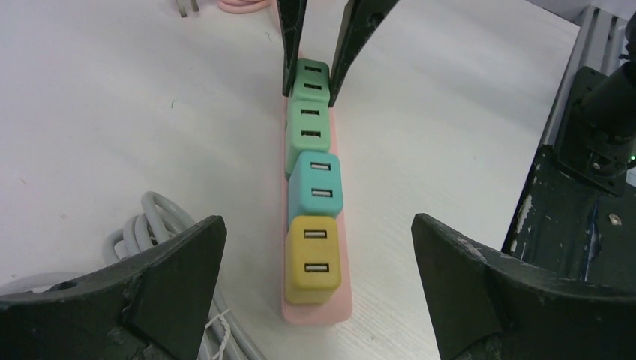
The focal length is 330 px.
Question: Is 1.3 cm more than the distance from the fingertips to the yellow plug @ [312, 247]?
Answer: No.

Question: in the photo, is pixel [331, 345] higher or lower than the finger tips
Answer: Lower.

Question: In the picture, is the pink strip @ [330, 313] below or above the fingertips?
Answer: Below.

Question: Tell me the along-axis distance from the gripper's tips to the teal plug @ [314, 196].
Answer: Approx. 3 cm.

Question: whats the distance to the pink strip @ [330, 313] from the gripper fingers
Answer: Approximately 8 cm.

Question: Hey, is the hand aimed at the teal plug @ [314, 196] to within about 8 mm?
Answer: No.

